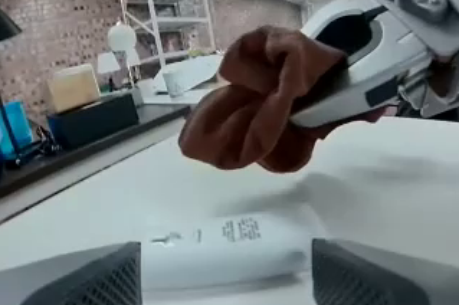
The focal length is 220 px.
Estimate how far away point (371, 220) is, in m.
0.142
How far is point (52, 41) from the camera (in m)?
1.904
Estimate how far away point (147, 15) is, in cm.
269.9
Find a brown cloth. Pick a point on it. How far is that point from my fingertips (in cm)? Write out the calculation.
Where the fingertips would meet: at (236, 238), depth ≈ 11.0 cm
Brown cloth: at (239, 125), depth ≈ 15.0 cm
Forward = object depth − fingertip depth = 15.0 − 11.0 = 4.0 cm
Right of the fingertips ≈ 0.5 cm
Down from the fingertips ≈ -6.2 cm
Distance = √(forward² + right² + down²) = √(4.0² + 0.5² + (-6.2)²) = 7.4 cm
